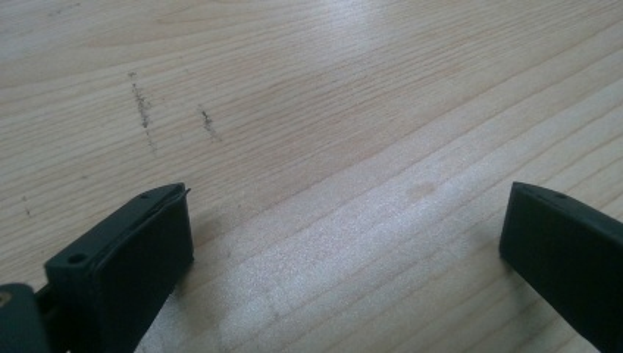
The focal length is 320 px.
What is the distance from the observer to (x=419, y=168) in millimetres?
108

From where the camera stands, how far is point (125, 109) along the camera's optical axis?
0.395 ft

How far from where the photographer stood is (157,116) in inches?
4.68

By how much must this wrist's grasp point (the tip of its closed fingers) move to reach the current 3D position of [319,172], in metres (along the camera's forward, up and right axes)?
(-0.005, 0.009, -0.007)

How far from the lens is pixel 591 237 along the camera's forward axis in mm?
63

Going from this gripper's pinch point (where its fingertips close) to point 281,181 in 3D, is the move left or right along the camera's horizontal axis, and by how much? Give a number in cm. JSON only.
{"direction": "left", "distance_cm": 2.0}

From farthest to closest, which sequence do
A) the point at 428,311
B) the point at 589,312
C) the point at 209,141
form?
the point at 209,141, the point at 428,311, the point at 589,312

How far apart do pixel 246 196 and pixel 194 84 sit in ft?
0.176

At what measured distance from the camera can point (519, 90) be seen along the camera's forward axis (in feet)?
0.404

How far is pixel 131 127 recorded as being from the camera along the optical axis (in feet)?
0.384

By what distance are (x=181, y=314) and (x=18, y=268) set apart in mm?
53

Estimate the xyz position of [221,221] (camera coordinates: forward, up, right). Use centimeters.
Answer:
(10.1, -1.4, -2.9)

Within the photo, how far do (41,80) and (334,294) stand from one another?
0.141m

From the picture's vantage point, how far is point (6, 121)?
118 mm

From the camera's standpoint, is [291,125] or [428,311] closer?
[428,311]

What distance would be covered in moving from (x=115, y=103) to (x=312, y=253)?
0.311 ft

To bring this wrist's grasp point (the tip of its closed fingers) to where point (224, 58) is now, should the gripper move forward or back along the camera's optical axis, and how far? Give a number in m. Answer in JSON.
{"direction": "forward", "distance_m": 0.018}

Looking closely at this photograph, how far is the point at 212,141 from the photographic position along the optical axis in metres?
0.114

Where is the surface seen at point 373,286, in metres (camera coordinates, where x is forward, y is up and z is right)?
(0.092, -0.032, 0.018)

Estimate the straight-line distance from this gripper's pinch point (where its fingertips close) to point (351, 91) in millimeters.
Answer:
42

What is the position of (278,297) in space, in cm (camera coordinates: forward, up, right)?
(9.1, -3.4, -1.0)

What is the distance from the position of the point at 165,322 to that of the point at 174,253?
0.026 meters

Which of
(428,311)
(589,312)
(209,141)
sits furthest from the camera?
(209,141)

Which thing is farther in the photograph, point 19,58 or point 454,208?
point 19,58

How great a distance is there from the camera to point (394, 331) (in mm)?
86

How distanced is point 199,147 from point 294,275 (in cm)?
5.6
